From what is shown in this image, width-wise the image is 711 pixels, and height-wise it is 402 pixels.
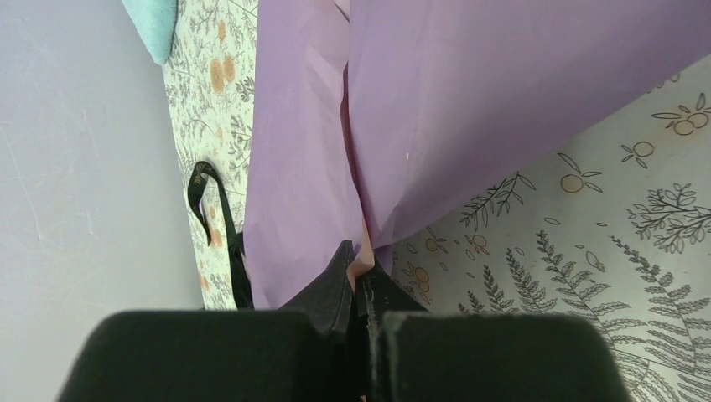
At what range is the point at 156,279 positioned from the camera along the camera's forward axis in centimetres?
69.8

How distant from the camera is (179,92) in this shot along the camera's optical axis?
1.786ft

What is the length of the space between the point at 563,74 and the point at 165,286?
771 mm

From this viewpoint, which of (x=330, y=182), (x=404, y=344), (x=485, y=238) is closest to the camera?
(x=404, y=344)

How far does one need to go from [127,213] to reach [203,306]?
25.5 centimetres

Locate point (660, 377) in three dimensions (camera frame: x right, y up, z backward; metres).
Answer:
(0.118, -0.068, -0.141)

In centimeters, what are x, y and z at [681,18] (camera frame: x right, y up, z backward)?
(9.8, 5.7, -11.0)

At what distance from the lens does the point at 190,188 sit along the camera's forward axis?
21.39 inches

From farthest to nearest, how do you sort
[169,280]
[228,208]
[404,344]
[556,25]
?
1. [169,280]
2. [228,208]
3. [556,25]
4. [404,344]

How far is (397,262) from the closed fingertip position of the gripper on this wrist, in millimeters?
103

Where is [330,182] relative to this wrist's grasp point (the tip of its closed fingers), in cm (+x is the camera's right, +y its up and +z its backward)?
(-1.1, 2.8, -0.6)

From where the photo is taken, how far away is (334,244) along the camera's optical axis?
0.16 metres

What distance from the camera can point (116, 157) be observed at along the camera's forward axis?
613mm

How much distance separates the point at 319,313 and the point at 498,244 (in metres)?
0.13

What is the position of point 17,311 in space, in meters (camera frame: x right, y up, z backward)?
(-0.544, -0.169, -0.571)

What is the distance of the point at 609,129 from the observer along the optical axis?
0.446ft

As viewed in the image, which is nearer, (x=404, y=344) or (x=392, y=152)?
(x=404, y=344)

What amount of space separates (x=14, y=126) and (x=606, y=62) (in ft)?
2.35

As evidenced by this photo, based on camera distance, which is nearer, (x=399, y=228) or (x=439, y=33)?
(x=439, y=33)

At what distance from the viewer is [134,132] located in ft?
2.04

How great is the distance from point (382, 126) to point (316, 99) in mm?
44

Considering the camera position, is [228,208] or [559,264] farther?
[228,208]

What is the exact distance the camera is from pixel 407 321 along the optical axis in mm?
33

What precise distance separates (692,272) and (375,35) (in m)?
0.14

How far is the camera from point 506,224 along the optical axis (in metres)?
0.18

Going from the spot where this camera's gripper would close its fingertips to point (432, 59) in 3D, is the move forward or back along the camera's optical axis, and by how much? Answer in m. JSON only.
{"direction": "back", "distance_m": 0.029}

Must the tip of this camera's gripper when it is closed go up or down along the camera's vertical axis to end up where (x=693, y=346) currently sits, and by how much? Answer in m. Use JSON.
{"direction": "down", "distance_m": 0.033}
